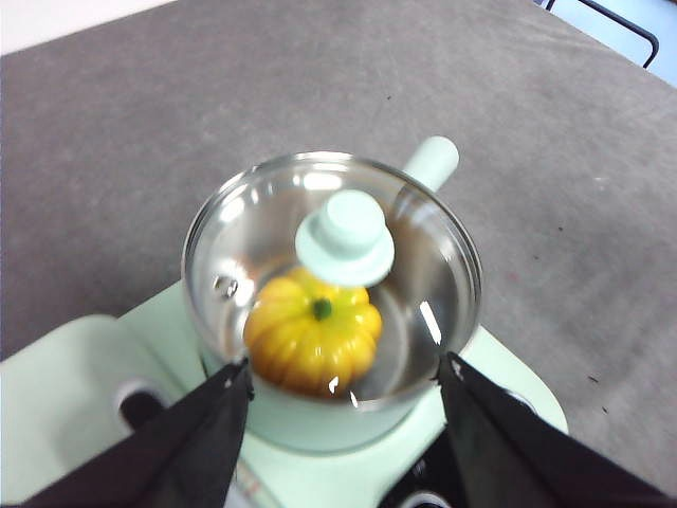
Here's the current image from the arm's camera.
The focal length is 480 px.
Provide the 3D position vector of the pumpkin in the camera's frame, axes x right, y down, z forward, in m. -0.018, 0.049, 0.267
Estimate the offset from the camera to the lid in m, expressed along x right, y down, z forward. -0.006, 0.001, 0.231
